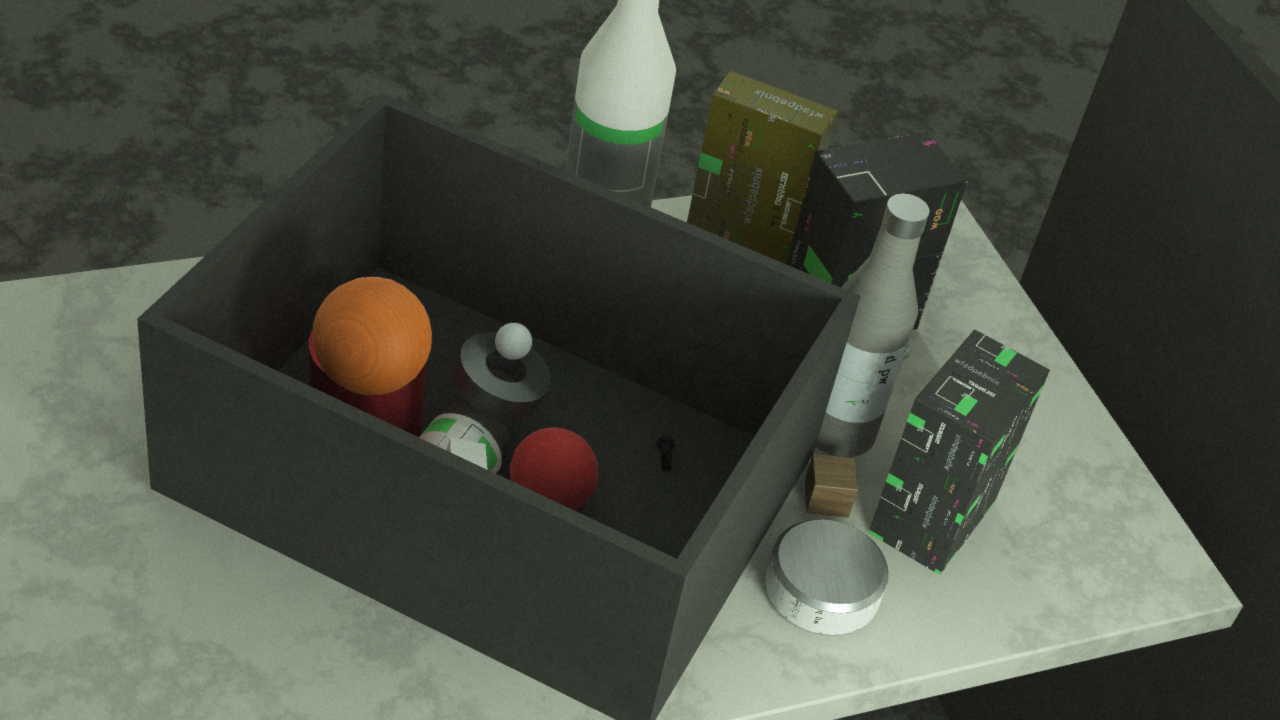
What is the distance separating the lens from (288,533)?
1.27 metres

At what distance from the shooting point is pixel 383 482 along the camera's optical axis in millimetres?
1181

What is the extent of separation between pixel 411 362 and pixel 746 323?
0.26 meters

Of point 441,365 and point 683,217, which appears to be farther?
point 683,217

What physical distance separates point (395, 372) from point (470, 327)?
23.6cm

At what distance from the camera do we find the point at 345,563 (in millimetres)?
1258

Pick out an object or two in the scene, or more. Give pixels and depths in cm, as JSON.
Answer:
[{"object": "box", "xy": [957, 450], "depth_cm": 127.6}]

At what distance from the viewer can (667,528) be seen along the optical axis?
4.422ft

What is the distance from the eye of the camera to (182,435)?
1.25 meters

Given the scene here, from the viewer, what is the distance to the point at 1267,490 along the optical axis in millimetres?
1575

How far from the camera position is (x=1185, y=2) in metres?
1.58

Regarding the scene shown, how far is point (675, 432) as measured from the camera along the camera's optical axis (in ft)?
4.65

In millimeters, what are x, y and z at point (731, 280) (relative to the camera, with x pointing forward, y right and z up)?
(1339, 67, 58)

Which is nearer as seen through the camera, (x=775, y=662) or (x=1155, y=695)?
(x=775, y=662)

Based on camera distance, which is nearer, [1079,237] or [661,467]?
[661,467]

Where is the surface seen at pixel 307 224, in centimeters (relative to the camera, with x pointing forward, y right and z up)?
(134.7, -24.5, 10.0)

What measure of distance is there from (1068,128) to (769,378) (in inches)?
73.76

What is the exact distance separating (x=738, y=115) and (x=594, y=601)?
46.2cm
